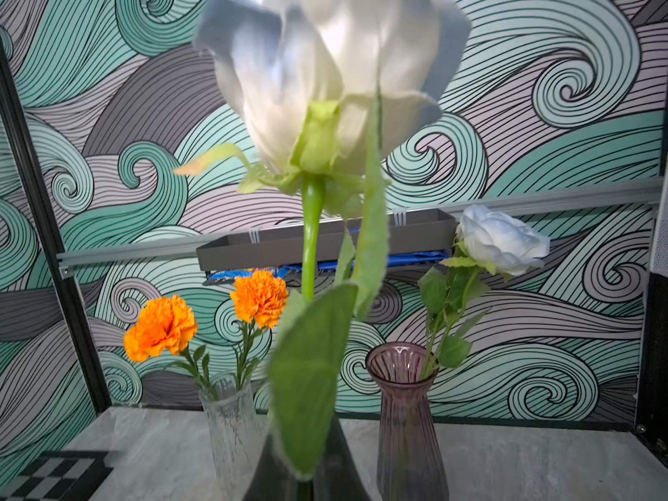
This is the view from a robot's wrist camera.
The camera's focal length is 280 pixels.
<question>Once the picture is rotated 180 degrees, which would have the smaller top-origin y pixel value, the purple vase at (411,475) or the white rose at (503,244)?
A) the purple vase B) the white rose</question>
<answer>A)</answer>
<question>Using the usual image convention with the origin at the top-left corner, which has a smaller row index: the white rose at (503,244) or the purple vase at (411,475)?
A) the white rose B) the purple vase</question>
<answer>A)</answer>
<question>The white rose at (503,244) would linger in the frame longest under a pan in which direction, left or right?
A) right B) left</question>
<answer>A)</answer>
